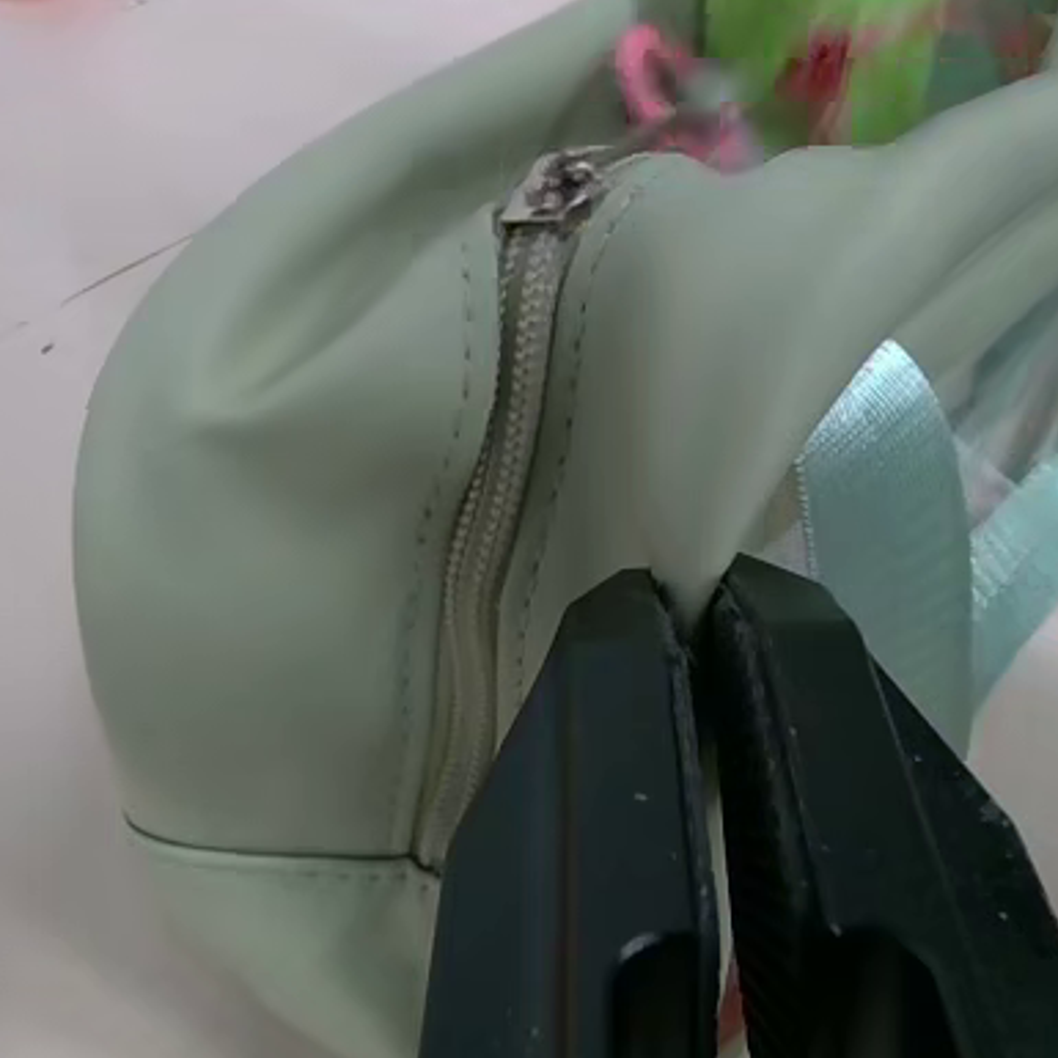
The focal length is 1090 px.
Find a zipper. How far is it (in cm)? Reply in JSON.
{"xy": [542, 218], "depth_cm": 11.0}
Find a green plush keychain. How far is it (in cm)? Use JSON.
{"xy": [823, 12], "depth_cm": 14.4}
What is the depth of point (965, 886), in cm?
6.2
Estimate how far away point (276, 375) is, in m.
0.109
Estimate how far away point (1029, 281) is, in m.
0.145
